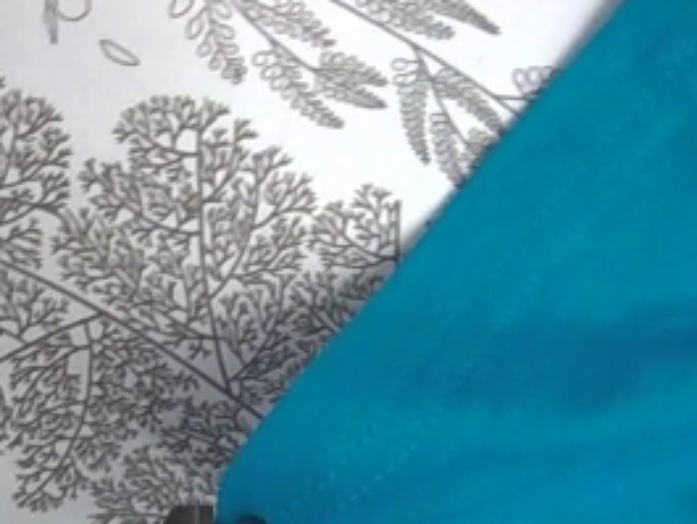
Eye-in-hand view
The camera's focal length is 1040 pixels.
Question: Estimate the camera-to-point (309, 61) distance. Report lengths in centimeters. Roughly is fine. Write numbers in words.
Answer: eighteen centimetres

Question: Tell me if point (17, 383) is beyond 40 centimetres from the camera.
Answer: no

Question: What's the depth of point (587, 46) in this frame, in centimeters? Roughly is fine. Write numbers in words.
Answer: eighteen centimetres

